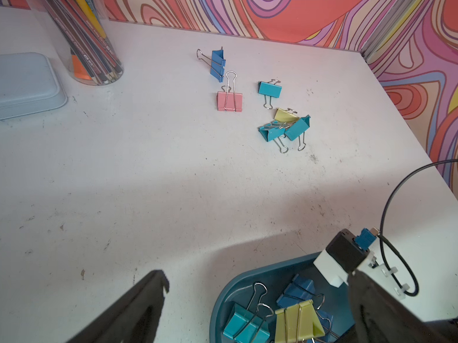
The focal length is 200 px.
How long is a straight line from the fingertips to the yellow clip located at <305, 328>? About 17.7 cm.
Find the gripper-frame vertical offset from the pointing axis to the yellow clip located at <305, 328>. 15.7 cm down.
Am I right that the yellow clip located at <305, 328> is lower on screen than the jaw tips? Yes.
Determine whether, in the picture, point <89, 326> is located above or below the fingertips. Below.
